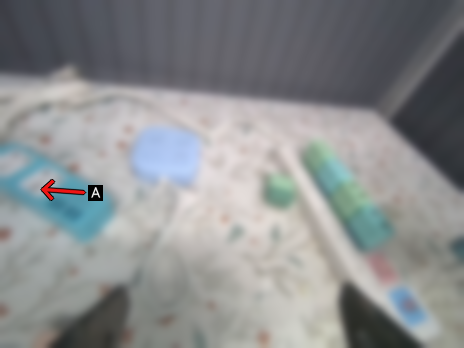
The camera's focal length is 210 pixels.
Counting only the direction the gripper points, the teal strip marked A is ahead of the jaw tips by 5.9 inches.
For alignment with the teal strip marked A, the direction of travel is left.
